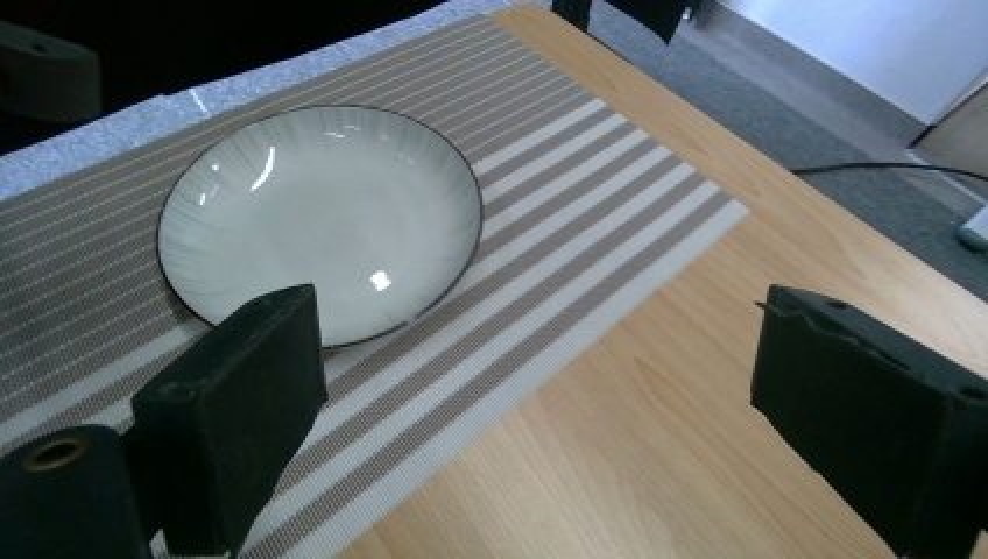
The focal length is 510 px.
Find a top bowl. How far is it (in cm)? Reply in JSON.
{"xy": [327, 201], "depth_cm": 32.4}
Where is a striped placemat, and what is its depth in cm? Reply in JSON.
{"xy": [604, 213], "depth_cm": 34.2}
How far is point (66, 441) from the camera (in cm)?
5.5
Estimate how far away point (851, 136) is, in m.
1.393
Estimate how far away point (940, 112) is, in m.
1.297
